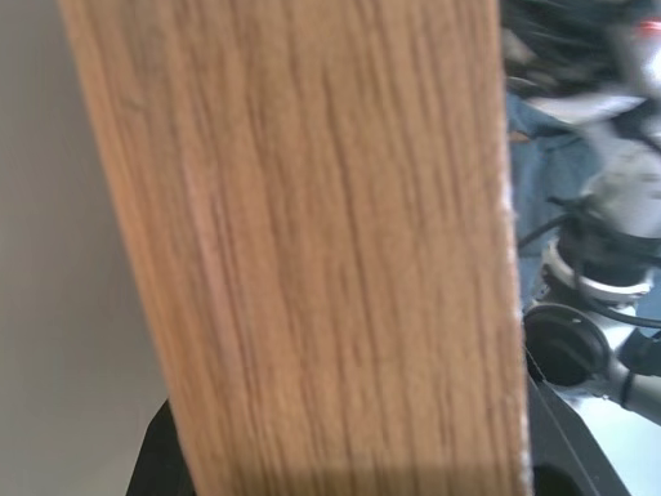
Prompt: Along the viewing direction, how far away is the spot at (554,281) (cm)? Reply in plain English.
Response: The depth of the spot at (554,281) is 33.9cm.

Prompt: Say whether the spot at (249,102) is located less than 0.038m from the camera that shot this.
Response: no

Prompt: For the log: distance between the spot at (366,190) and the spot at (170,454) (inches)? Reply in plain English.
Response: The vector from the spot at (366,190) to the spot at (170,454) has a length of 1.7in.

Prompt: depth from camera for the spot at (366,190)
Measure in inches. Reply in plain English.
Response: Seen from the camera, the spot at (366,190) lies at a depth of 2.0in.

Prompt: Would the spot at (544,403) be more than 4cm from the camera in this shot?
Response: yes

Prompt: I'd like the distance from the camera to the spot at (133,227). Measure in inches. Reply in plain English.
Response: In this image, the depth of the spot at (133,227) is roughly 2.1in.

